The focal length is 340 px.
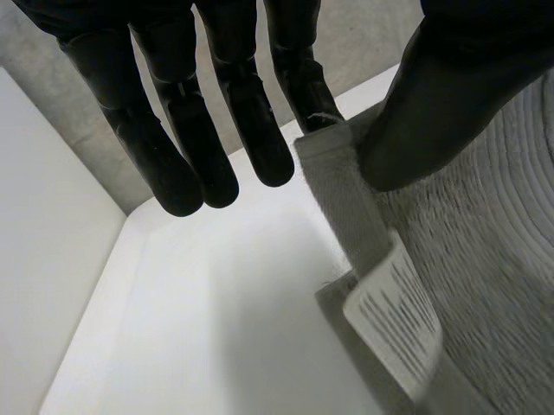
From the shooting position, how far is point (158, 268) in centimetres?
37.1

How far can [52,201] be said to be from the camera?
416 mm

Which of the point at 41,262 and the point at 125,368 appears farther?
the point at 41,262

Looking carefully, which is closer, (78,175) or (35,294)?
(35,294)

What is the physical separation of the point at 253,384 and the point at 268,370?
0.46 inches

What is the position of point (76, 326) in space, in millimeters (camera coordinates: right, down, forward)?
(-206, 119, 345)

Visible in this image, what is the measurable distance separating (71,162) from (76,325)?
266 millimetres

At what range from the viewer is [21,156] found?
404 mm

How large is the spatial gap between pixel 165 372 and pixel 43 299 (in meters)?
0.174

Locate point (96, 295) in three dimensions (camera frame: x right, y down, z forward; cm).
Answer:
(-20.9, 9.8, 38.8)

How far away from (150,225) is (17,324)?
221 millimetres

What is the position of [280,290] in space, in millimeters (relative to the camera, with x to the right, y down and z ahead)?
(2, 60, 253)

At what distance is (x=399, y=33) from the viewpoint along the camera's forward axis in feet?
1.838

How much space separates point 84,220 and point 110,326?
7.96 inches

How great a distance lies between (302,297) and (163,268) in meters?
0.191

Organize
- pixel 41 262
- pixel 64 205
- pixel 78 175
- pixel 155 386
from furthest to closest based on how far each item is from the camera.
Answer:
pixel 78 175
pixel 64 205
pixel 41 262
pixel 155 386

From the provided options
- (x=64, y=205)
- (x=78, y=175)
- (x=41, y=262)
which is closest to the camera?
(x=41, y=262)

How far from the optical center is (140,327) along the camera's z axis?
0.296 m

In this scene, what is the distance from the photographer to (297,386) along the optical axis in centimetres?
18.4

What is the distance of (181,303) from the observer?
29.8cm

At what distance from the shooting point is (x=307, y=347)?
0.662ft

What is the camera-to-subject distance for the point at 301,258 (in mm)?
274

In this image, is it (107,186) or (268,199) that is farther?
(107,186)
